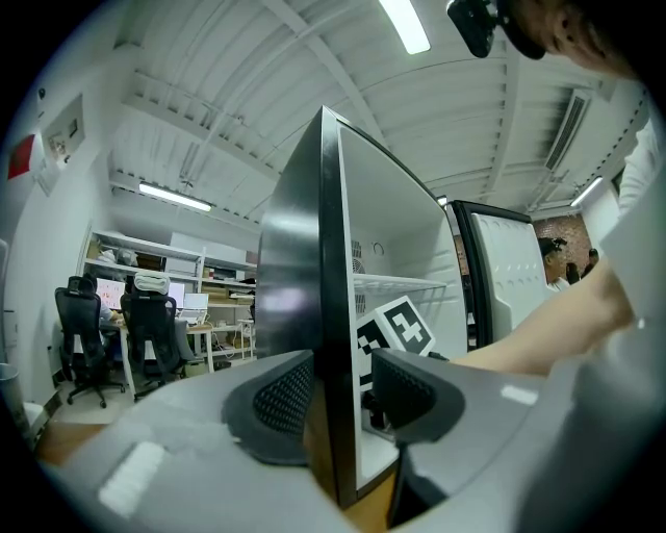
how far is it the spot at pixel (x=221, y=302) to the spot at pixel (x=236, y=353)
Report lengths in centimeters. ~107.7 cm
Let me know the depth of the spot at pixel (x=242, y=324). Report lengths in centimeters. ~277.7 cm
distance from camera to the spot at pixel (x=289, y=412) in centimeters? ~6.3 cm
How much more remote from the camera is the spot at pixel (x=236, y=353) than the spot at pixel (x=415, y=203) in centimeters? ~229.7 cm
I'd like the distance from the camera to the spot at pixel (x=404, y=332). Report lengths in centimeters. ~13.6 cm
